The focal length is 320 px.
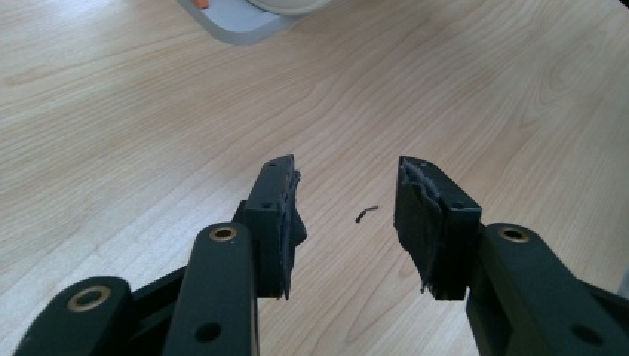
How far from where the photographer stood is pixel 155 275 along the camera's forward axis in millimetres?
155

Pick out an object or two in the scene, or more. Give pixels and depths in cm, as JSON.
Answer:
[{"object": "table", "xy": [149, 111], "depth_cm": 18.9}, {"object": "tiny dark scrap", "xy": [359, 218], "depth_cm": 19.8}]

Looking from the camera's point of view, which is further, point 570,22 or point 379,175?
point 570,22

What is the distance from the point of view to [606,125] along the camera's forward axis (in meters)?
0.317

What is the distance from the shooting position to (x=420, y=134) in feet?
0.792

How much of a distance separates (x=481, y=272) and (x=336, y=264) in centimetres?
11.6

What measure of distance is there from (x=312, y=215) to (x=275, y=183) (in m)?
0.105

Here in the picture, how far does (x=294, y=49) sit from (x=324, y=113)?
0.191 ft

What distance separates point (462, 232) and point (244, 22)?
208mm

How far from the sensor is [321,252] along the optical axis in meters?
0.183

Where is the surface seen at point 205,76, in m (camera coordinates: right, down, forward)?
(-0.071, -0.066, 0.209)

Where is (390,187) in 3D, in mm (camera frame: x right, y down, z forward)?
(51, 6, 214)

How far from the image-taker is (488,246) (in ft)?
0.226

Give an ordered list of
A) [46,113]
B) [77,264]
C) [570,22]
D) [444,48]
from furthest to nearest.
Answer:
1. [570,22]
2. [444,48]
3. [46,113]
4. [77,264]

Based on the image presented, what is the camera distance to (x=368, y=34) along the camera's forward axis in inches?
10.64

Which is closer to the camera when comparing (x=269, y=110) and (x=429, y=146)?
(x=269, y=110)

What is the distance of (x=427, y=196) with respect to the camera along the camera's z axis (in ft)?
0.277

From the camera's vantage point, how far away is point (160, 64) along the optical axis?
0.668 feet
